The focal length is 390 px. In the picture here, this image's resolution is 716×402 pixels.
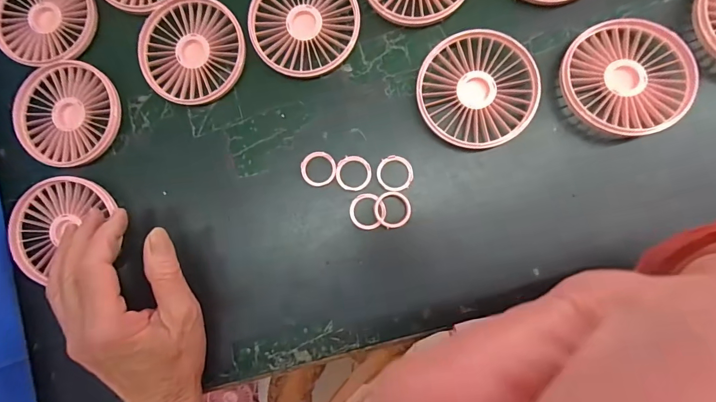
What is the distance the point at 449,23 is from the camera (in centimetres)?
31.5

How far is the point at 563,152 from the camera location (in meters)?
0.31

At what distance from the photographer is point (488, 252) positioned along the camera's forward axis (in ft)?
0.99

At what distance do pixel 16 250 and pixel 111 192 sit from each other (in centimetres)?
8.2

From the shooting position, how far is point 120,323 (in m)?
0.23

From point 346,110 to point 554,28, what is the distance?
0.17 metres

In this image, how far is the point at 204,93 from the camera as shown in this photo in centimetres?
31.1

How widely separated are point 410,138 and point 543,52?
0.12m

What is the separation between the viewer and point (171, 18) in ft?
1.01

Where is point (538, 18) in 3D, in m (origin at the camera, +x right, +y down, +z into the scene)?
(0.141, -0.145, 0.311)

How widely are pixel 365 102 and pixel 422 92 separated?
4.6 centimetres

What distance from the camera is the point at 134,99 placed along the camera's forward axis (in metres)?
0.32

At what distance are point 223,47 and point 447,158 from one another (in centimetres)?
20.3

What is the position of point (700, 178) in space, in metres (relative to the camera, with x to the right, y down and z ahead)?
(0.246, -0.017, 0.299)

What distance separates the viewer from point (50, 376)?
0.30m

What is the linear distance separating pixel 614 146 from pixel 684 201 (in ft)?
0.20

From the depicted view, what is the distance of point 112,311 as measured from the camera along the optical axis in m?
0.23

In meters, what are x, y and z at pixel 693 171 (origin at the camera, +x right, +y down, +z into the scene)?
(0.242, -0.022, 0.300)
